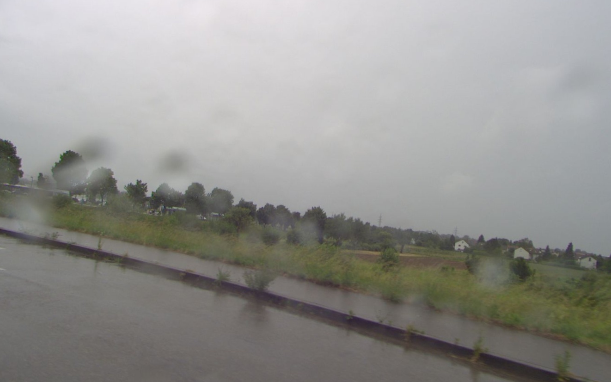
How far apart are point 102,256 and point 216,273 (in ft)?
9.60

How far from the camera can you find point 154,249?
13.0 meters

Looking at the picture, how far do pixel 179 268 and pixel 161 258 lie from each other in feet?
4.91

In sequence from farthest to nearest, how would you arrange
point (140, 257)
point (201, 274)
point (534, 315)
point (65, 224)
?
point (65, 224) → point (140, 257) → point (201, 274) → point (534, 315)

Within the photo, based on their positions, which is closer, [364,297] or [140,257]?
[364,297]

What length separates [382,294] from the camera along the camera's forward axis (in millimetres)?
9712

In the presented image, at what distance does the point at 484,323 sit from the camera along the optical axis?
8217 millimetres

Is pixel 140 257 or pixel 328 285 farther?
pixel 140 257

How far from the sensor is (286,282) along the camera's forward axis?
10.4 meters

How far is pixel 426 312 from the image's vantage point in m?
8.70

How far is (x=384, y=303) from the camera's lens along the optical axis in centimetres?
921

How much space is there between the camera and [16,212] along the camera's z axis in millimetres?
16944

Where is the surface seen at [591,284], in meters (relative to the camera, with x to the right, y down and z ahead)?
(7.90, 2.50, 12.93)

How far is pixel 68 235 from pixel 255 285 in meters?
8.65

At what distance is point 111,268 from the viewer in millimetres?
10422

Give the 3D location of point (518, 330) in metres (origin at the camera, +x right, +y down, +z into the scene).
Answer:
(3.64, 2.31, 7.93)

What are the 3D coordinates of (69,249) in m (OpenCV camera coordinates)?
(-6.11, 1.47, 11.49)

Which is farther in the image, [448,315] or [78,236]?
[78,236]

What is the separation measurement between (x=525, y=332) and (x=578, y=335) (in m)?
0.77

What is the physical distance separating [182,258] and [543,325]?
848 cm

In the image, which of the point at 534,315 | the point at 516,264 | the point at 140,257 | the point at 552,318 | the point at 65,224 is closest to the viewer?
the point at 552,318

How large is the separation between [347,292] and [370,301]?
26.1 inches

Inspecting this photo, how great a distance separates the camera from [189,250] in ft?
42.2
